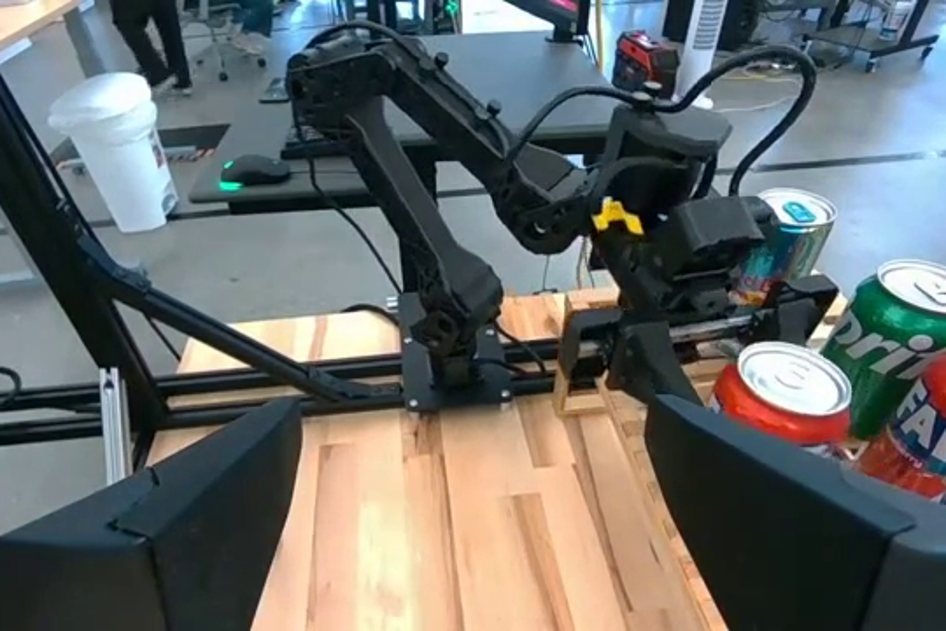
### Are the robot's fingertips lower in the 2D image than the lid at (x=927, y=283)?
Yes.

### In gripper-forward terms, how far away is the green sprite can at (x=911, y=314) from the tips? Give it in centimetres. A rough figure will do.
I'd say 22 cm.

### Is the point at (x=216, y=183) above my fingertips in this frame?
Yes.

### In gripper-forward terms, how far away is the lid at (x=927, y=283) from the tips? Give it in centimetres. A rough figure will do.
I'd say 24 cm.

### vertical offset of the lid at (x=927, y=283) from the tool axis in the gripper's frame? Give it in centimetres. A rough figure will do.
The gripper should go 5 cm down.

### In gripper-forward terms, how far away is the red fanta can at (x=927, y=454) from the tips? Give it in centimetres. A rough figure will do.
I'd say 17 cm.

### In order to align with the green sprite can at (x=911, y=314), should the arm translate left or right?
Right, that's it.

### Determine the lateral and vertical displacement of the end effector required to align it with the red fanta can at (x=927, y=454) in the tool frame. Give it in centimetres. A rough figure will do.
Go 27 cm right and 13 cm down.

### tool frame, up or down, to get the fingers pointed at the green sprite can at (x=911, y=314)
Shift down.

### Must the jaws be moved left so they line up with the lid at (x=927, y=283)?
No

